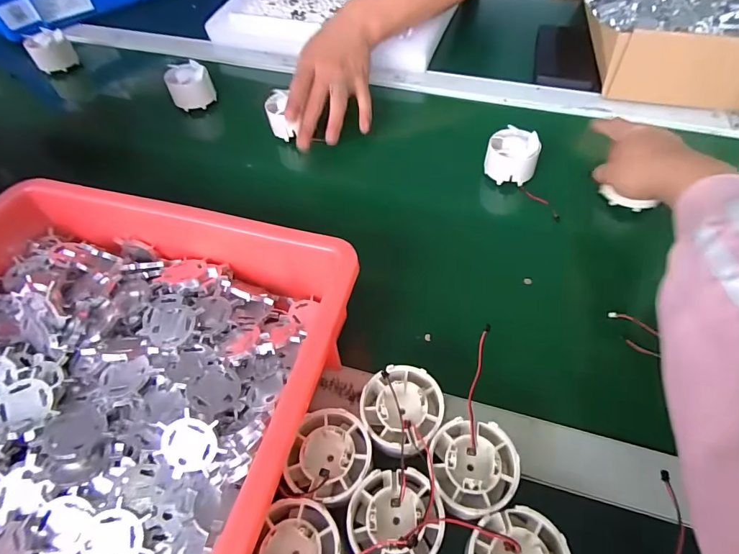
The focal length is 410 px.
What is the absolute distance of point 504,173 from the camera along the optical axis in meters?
0.418

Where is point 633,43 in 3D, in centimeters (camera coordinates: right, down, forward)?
(30.4, -26.7, 45.3)

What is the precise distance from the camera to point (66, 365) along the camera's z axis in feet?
0.968

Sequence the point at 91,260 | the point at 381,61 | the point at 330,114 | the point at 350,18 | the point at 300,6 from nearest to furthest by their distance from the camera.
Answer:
1. the point at 91,260
2. the point at 330,114
3. the point at 350,18
4. the point at 381,61
5. the point at 300,6

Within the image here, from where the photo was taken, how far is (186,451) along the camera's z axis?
0.838 ft

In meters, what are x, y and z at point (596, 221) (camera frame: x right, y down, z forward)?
(0.256, -0.062, 0.443)

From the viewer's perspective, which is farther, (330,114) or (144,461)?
(330,114)

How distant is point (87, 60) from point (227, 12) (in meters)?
0.296

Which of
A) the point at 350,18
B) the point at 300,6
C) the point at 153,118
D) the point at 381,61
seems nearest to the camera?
the point at 350,18

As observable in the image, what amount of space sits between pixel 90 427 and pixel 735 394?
13.73 inches

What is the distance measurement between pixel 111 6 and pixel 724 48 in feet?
3.020

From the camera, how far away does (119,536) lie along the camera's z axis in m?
0.241

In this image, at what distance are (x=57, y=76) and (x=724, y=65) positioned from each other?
34.74 inches

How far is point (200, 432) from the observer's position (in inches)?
9.93

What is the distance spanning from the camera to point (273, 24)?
61.6cm

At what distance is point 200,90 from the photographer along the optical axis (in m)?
0.538

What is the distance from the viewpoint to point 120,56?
0.791 meters

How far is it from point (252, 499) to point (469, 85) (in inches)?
21.34

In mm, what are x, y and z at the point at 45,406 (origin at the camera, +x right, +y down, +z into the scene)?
(-204, 83, 276)

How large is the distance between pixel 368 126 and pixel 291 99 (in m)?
0.087

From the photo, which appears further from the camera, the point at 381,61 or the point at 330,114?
the point at 381,61

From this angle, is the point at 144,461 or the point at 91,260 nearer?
the point at 144,461

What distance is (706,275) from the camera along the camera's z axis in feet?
0.645
